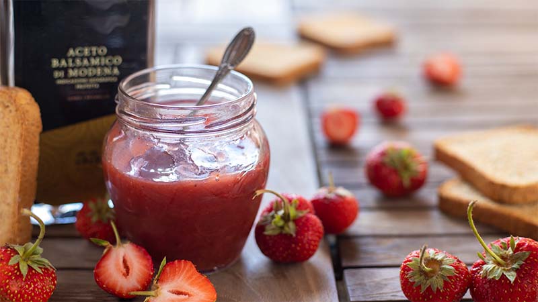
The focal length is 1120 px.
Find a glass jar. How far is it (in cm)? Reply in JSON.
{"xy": [185, 164], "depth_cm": 51.1}
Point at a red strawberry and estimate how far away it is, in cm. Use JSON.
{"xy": [122, 267], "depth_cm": 50.7}
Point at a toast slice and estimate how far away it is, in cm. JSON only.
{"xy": [276, 61], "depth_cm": 81.4}
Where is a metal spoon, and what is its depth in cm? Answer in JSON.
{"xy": [231, 58], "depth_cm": 56.1}
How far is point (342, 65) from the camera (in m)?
0.86
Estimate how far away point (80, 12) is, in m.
0.55
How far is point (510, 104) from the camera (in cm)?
78.0
